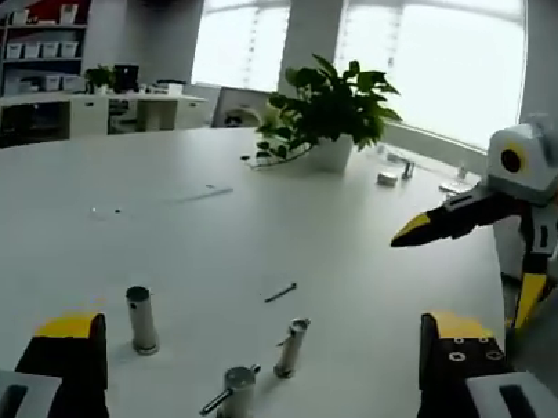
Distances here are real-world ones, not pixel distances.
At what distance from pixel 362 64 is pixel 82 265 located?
2722mm

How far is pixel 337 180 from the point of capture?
2.751 feet

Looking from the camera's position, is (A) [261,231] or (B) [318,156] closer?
(A) [261,231]

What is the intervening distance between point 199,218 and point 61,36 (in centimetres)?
509.0

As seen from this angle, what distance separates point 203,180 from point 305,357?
484mm

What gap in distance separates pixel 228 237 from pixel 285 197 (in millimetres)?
229

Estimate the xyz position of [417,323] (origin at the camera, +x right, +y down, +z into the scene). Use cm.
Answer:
(17.5, 14.4, 31.7)

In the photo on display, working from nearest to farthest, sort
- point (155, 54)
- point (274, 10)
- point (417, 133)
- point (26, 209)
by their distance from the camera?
1. point (26, 209)
2. point (417, 133)
3. point (274, 10)
4. point (155, 54)

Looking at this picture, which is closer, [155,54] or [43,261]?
[43,261]

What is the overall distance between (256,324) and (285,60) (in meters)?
3.063

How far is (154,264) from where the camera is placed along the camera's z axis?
338 millimetres

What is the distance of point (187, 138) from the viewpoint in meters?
1.022

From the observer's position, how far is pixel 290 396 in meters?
0.211

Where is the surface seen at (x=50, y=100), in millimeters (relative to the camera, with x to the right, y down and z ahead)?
(-2123, -994, 1965)

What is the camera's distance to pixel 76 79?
11.679 ft

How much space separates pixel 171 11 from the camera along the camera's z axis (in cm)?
400.6

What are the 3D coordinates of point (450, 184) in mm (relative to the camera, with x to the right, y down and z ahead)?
(772, -99, 1145)

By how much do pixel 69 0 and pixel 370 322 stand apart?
5.734m

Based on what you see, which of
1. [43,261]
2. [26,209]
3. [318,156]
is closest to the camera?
[43,261]

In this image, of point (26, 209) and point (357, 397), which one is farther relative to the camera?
point (26, 209)

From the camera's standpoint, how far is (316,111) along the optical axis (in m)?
0.841

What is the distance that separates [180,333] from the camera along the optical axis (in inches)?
9.92

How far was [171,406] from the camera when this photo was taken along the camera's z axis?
0.179m
